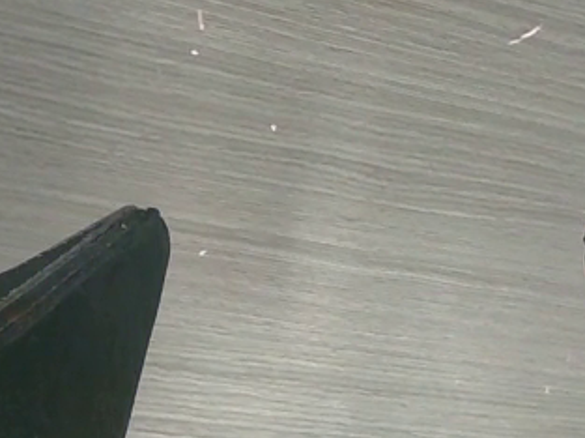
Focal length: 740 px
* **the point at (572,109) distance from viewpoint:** 16.3 in
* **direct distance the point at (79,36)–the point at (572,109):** 10.8 in
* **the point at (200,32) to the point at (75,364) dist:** 11.4 in
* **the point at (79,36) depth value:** 14.6 in
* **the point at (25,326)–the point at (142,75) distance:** 11.5 in
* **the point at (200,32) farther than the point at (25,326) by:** 11.1 in
